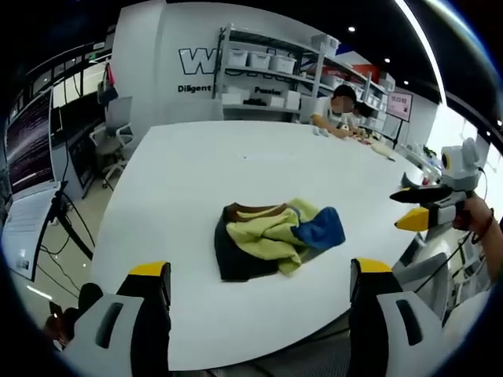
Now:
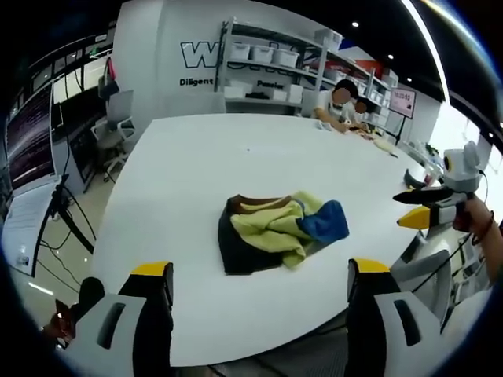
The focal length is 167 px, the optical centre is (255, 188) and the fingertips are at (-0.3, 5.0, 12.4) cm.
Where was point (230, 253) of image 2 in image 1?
[226, 260]
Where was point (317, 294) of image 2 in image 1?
[313, 299]
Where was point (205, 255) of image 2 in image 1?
[202, 262]
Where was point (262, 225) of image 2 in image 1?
[258, 232]
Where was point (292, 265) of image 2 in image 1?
[288, 271]
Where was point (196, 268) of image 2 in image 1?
[192, 275]
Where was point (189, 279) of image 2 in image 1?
[187, 285]
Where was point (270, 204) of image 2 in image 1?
[266, 212]
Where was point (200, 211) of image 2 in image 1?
[196, 219]
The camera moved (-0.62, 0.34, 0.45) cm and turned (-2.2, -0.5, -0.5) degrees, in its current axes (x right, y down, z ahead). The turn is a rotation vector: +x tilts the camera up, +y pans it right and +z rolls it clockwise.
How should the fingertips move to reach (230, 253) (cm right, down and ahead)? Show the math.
Same point in image 1: (226, 260)
Lens distortion: small
Without the rotation = (226, 260) rotated by (2.2, 0.5, 0.5) degrees = (227, 252)
Disparity in x = 227 - 230 = -3 px, too small to triangulate
Estimated depth ≈ 27.4 cm
Right of the camera ≈ -4.3 cm
Down from the camera ≈ 11.4 cm
From the fingertips = (right, down, depth) - fingertips = (-4.3, 11.4, 27.4) - (-0.3, 5.0, 12.4) = (-4.0, 6.4, 15.0) cm
Between the fingers? no
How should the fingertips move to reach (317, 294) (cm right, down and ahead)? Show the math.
Same point in image 1: (313, 299)
Lens distortion: too large to triangulate
Estimated depth ≈ 24.1 cm
Right of the camera ≈ 11.1 cm
Down from the camera ≈ 19.0 cm
From the fingertips = (right, down, depth) - fingertips = (11.1, 19.0, 24.1) - (-0.3, 5.0, 12.4) = (11.4, 14.0, 11.7) cm
Between the fingers? no
